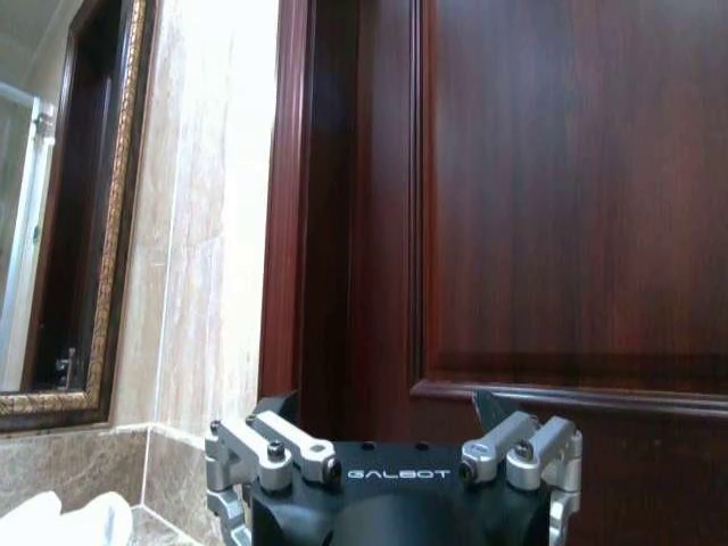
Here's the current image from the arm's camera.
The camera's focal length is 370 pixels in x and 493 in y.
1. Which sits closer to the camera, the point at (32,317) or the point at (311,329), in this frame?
point at (311,329)
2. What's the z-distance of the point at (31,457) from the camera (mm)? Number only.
608
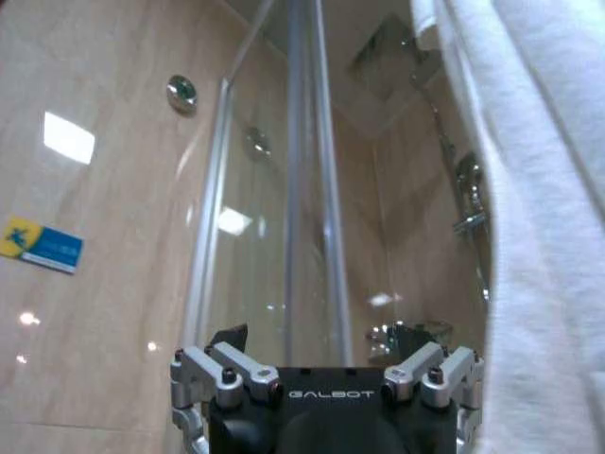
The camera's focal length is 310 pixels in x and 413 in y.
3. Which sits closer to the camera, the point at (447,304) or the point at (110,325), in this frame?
point at (110,325)
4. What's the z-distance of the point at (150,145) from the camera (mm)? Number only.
802
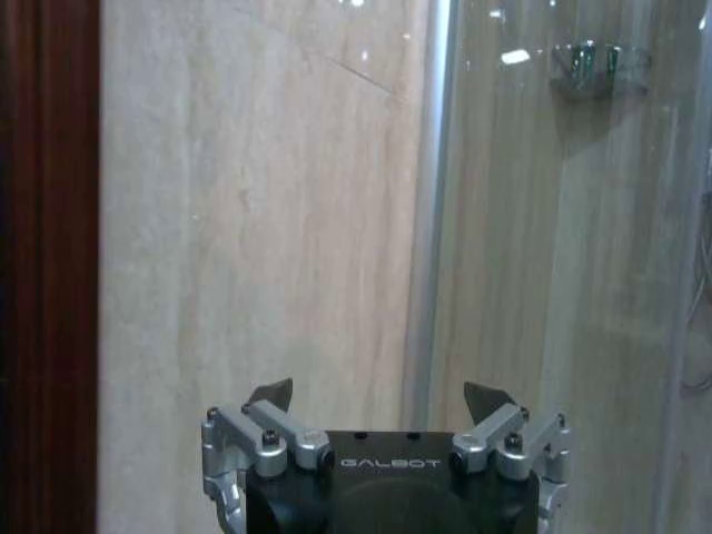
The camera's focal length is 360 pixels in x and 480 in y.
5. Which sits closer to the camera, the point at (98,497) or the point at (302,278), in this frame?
point at (98,497)
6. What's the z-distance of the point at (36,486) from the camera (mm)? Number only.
329
